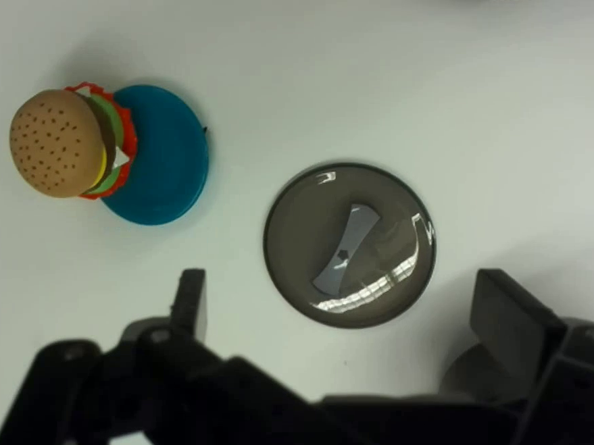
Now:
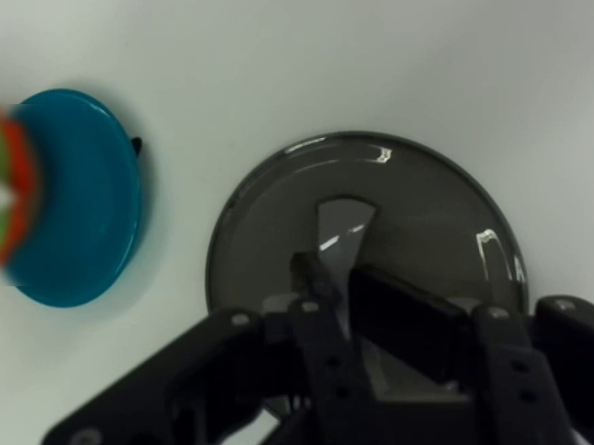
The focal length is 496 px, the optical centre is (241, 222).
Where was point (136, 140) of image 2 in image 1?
[205, 128]
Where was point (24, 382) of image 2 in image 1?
[106, 268]
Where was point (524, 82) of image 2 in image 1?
[429, 135]
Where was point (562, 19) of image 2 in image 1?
[452, 106]
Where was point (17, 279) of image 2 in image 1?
[111, 205]
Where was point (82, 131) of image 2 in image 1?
[166, 116]
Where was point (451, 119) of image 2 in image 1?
[390, 148]
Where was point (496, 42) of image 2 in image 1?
[419, 111]
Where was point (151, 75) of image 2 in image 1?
[215, 86]
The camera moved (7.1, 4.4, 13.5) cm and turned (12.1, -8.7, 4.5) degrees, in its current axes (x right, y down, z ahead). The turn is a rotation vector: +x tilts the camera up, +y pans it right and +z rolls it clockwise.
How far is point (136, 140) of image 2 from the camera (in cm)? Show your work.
Same point in image 1: (205, 128)
Lens distortion: small
Corrected for the turn = (205, 128) rotated by (-12.1, 8.7, -4.5) degrees = (278, 234)
Disparity in x = 278 − 136 = 142 px
Pixels from centre = 278 − 241 = 37 px
Depth = (focal length × move right − pixels from centre × move ahead) / disparity = (496 × 7.1 − 37 × 13.5) / 142 = (3521.6 − 499.5) / 142 = 3022.1 / 142 = 21.3 cm
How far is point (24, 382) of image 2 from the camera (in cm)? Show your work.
Same point in image 1: (106, 268)
Lens distortion: small
Corrected for the turn = (106, 268) rotated by (-12.1, 8.7, -4.5) degrees = (188, 382)
Disparity in x = 188 − 24 = 164 px
Pixels from centre = 188 − 241 = -53 px
Depth = (focal length × move right − pixels from centre × move ahead) / disparity = (496 × 7.1 − (-53) × 13.5) / 164 = (3521.6 − (-715.5)) / 164 = 4237.1 / 164 = 25.8 cm
